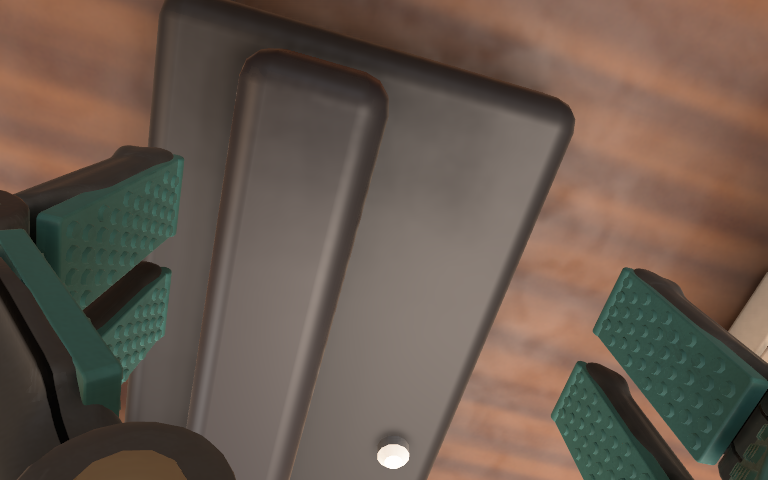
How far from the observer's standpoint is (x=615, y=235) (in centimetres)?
27.0

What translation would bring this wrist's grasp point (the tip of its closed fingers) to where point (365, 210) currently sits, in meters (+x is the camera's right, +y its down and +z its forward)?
(-0.009, -0.029, 0.088)

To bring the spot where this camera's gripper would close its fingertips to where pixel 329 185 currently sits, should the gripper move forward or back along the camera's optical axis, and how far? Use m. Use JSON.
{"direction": "forward", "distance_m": 0.047}

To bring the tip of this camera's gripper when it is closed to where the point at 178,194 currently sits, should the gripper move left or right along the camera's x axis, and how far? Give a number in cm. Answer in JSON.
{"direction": "left", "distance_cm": 5.0}

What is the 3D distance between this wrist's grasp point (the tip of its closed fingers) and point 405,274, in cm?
10.1

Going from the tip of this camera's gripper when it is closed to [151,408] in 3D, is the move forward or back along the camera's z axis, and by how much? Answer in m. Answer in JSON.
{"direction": "forward", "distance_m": 0.130}

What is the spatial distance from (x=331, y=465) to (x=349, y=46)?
8.76 inches

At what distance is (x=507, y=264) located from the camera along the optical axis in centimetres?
22.8

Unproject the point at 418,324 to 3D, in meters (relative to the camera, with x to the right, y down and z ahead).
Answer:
(0.017, 0.042, 0.239)

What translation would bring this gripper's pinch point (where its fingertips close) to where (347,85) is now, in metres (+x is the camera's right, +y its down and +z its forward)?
(-0.014, -0.069, 0.036)

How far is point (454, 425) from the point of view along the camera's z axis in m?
0.323

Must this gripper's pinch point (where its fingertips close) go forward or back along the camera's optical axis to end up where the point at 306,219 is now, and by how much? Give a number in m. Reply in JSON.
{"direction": "forward", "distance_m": 0.052}

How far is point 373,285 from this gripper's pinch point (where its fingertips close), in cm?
10.3

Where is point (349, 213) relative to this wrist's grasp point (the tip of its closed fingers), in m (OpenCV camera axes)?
(-0.014, -0.026, 0.054)

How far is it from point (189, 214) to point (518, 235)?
14.9 cm

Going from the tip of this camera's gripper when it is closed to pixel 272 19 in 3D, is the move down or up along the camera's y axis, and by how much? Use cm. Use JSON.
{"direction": "up", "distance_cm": 10.3}

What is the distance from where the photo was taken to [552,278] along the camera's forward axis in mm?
281

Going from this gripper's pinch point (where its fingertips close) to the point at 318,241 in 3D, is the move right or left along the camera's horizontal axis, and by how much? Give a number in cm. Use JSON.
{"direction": "left", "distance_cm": 2.6}

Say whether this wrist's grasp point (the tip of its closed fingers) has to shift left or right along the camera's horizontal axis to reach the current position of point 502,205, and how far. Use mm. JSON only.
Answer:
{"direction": "right", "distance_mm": 52}

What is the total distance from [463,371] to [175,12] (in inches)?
8.21
